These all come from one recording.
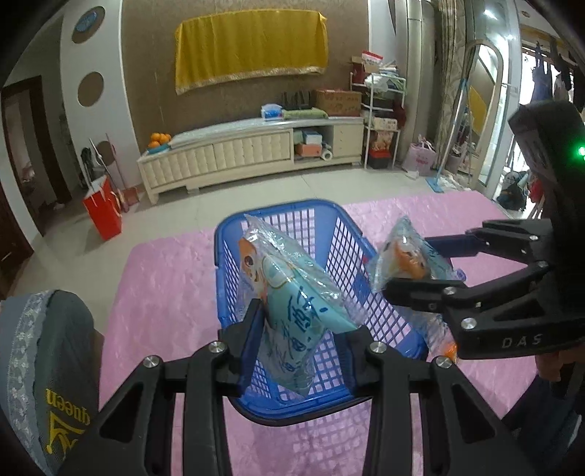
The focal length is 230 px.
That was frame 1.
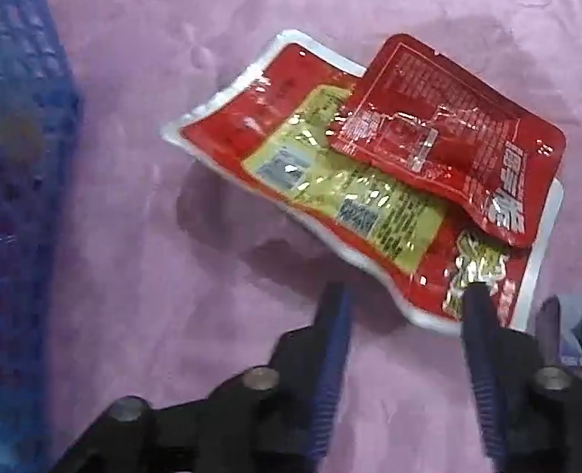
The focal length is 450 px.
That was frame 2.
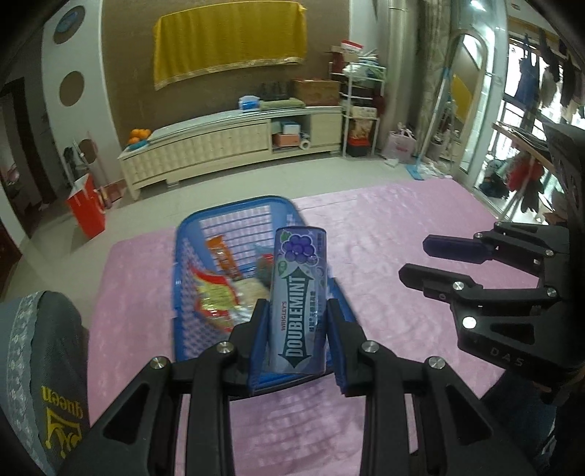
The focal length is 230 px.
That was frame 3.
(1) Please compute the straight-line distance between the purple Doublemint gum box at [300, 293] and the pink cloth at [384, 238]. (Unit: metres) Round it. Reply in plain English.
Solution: ~0.38 meters
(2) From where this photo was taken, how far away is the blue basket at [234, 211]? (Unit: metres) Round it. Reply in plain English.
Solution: Close to 0.32 meters.
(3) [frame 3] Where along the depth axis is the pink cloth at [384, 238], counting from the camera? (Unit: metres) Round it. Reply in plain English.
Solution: It's about 0.43 meters away.
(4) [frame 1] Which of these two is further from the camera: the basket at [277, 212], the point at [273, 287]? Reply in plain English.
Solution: the basket at [277, 212]
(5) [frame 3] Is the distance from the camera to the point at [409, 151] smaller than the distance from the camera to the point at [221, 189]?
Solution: no
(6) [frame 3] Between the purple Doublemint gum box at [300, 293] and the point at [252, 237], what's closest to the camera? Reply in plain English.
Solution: The purple Doublemint gum box at [300, 293] is in front.
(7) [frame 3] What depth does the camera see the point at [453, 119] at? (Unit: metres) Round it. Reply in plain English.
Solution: The point at [453, 119] sits about 1.76 meters away.
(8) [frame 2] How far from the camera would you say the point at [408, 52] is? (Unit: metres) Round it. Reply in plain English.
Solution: Around 0.16 meters.
